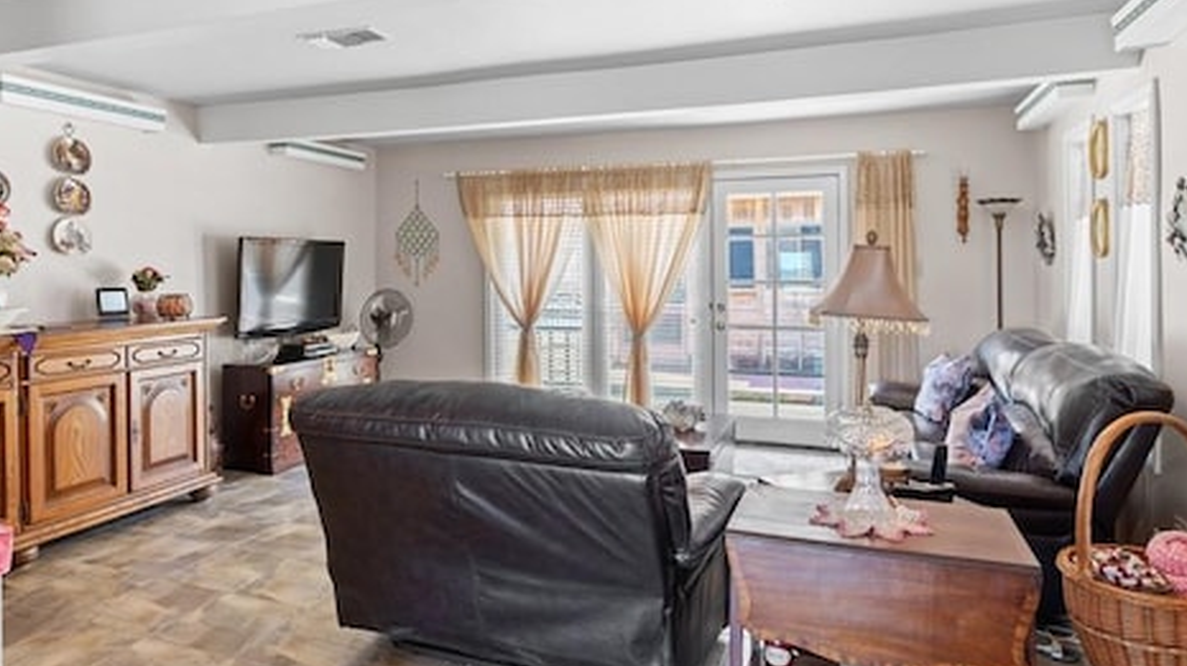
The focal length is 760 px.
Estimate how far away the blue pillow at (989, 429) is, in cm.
288.5
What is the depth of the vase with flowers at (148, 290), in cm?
434.8
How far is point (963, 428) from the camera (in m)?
3.13
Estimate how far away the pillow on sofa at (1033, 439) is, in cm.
276.2
